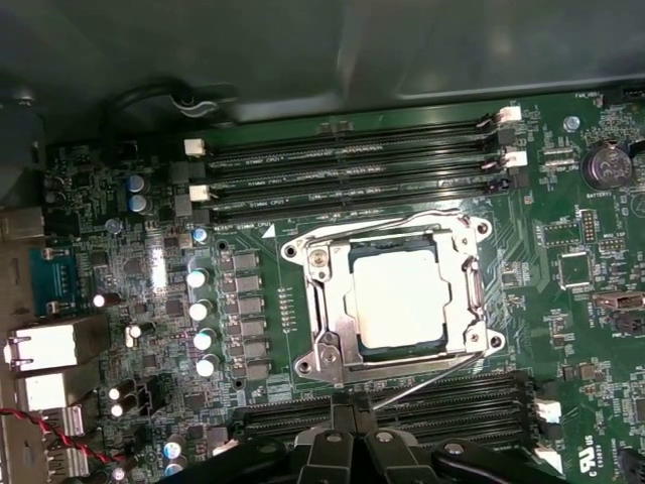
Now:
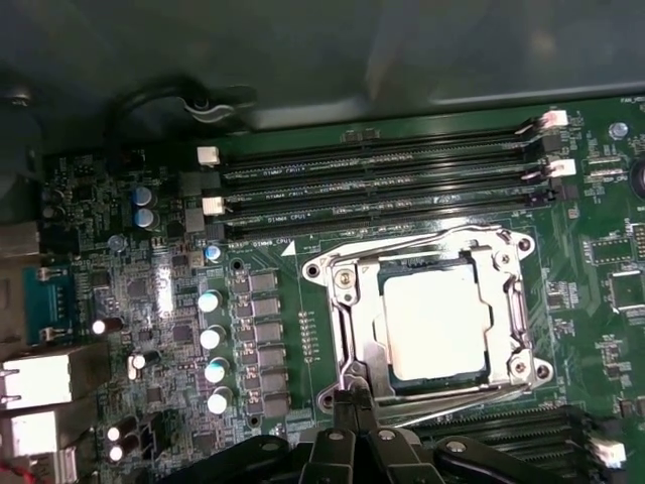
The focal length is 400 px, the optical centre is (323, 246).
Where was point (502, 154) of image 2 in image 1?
[464, 145]
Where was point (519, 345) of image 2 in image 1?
[474, 318]
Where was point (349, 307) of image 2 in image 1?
[322, 283]
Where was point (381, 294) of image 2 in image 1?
[351, 272]
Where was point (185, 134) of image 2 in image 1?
[175, 126]
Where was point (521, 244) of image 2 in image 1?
[480, 228]
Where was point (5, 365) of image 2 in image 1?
[18, 333]
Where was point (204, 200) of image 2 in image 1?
[191, 187]
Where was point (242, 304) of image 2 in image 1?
[227, 280]
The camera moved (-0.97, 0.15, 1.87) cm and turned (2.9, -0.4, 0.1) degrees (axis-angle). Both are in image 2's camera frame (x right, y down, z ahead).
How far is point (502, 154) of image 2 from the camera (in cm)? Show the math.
Match in image 1: (464, 145)
Lens distortion: small
Without the rotation = (464, 145) rotated by (-2.9, 0.4, -0.1) degrees = (465, 166)
Disparity in x = 465 - 502 = -37 px
Pixels from centre = 465 - 323 = 142 px
Depth = (focal length * move right - pixels from centre * move ahead) / disparity = (400 * (-0.97) - 142 * 1.87) / (-37) = (-388 - 265.54) / (-37) = -653.54 / (-37) = 17.7 cm
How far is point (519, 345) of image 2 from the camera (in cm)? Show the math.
Match in image 1: (474, 318)
Lens distortion: small
Without the rotation = (474, 318) rotated by (-2.9, 0.4, -0.1) degrees = (479, 339)
Disparity in x = 479 - 519 = -40 px
Pixels from centre = 479 - 323 = 156 px
Depth = (focal length * move right - pixels from centre * move ahead) / disparity = (400 * (-0.97) - 156 * 1.87) / (-40) = (-388 - 291.72) / (-40) = -679.72 / (-40) = 17.0 cm
